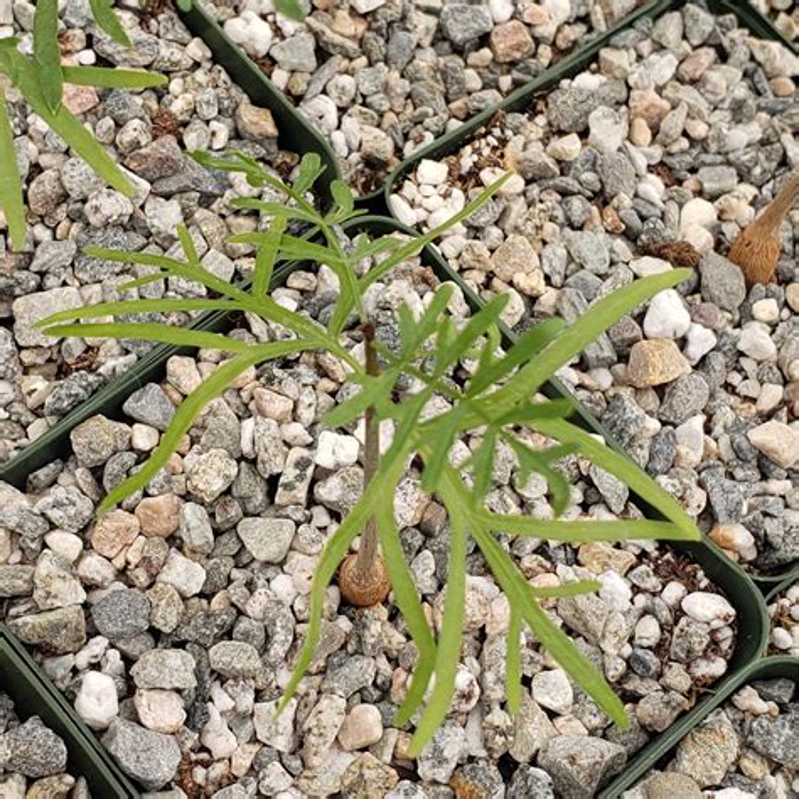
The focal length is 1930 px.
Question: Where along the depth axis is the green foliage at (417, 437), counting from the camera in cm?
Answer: 24.8 centimeters.

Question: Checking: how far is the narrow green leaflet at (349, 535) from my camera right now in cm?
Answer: 25.3 centimeters.

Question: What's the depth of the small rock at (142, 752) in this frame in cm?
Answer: 29.3 centimeters.

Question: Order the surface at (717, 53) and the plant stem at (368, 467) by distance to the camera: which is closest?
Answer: The plant stem at (368, 467).

